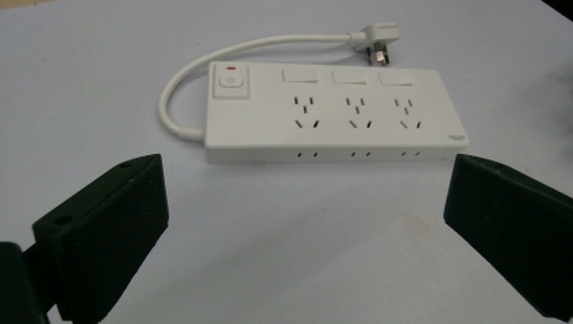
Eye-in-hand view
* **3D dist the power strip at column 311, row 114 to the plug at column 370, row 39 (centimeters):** 11
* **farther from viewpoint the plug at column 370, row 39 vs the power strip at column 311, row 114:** plug
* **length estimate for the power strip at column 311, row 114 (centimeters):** 21
